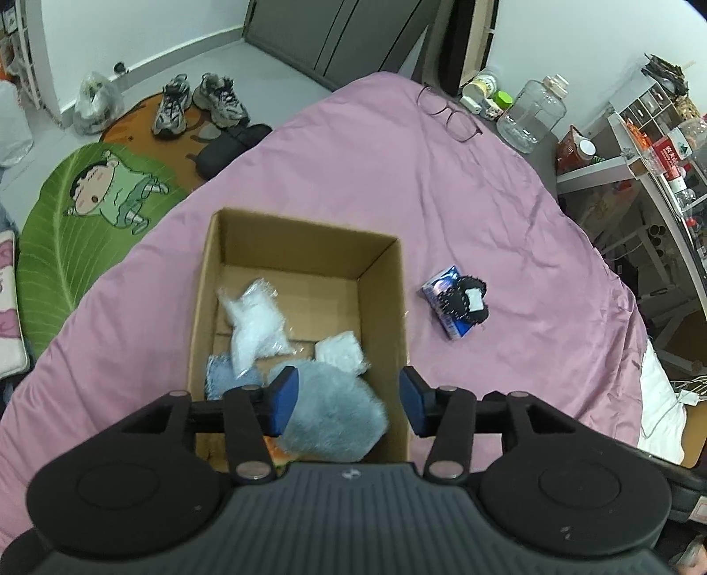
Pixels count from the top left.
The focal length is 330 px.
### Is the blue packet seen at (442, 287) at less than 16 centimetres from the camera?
nope

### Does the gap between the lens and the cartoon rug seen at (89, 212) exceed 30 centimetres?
yep

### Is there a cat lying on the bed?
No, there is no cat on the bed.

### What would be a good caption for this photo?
Robot gripper over an open box on a bed

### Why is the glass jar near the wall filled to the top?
It isn't; it looks empty.

